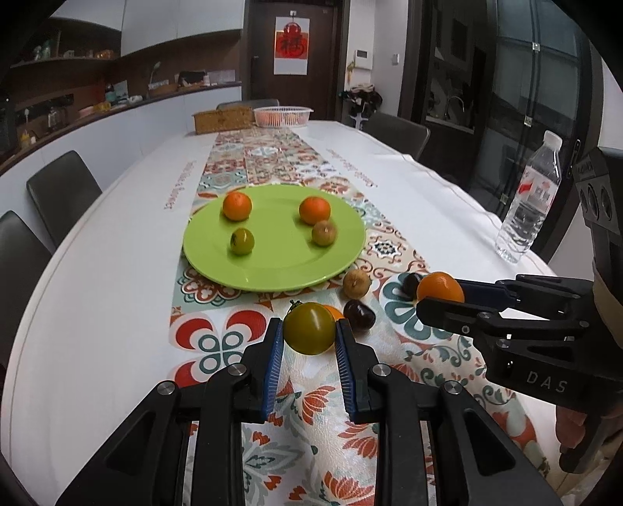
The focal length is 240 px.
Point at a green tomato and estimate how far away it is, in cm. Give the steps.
Location: (241, 241)
Edge pixels: (242, 228), (242, 255)
Size in the image = 255 - 228 = 27 px
Real size ≈ 2.9 cm
Distance = focal length × real size / size in the image = 240 × 2.9 / 27 = 25.8 cm
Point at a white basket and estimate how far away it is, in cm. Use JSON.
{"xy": [267, 116], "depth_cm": 86.4}
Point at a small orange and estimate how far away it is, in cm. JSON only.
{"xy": [236, 204], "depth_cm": 28.9}
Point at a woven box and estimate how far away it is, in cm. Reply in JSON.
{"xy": [236, 118], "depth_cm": 83.8}
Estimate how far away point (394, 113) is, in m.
1.649
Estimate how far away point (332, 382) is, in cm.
16.3
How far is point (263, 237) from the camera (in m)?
0.284
